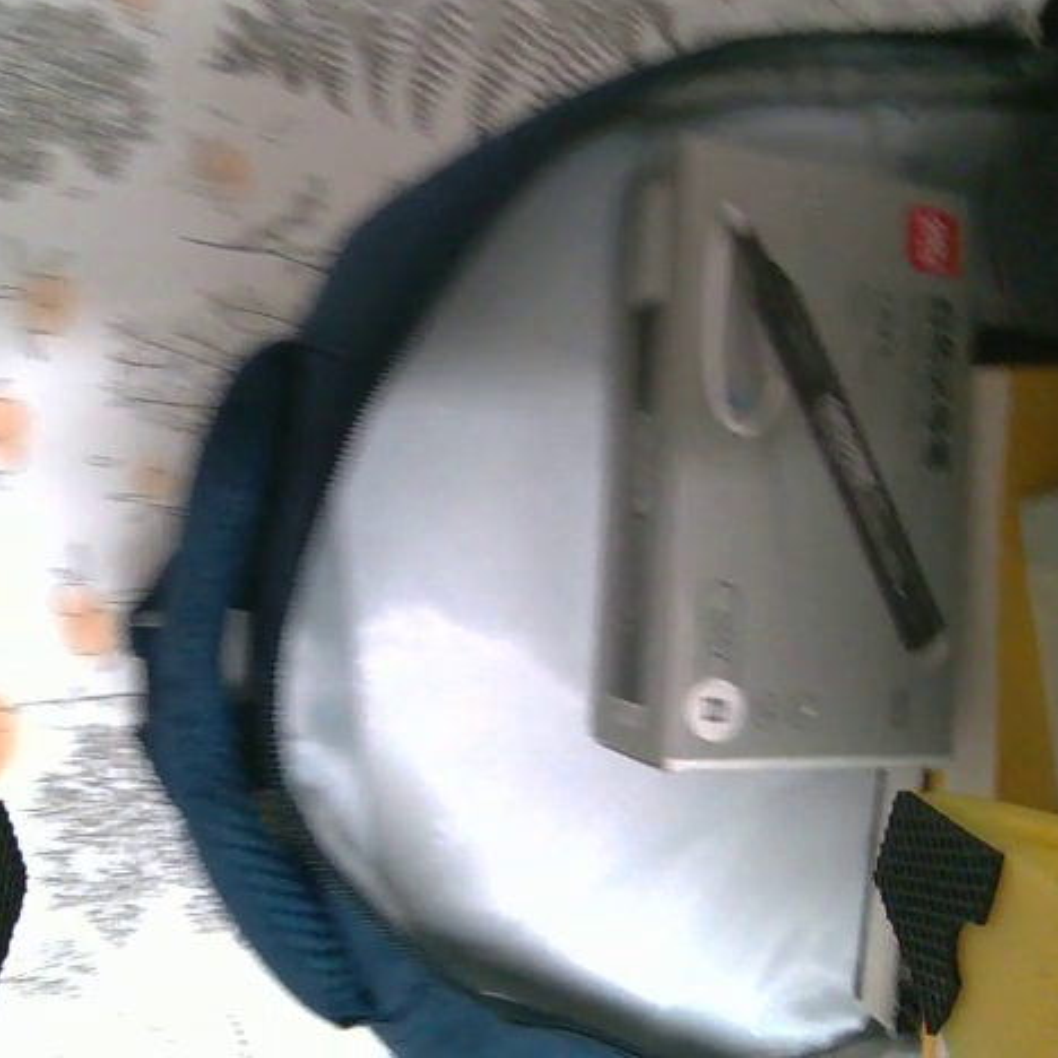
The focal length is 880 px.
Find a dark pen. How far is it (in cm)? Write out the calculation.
Location: (844, 460)
Opposite edges: (737, 211), (930, 645)
Apparent span = sqrt((930 - 737)^2 + (645 - 211)^2) = 475 px
Physical span ≈ 11.9 cm
Distance from the camera = focal length * physical span / apparent span = 880 * 11.9 / 475 = 22.0 cm
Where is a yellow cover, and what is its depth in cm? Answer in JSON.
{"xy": [1052, 417], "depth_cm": 23.1}
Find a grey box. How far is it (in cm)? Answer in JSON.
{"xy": [787, 448], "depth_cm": 21.3}
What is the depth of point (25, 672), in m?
0.226
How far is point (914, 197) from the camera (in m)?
0.231
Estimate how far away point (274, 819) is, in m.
0.182
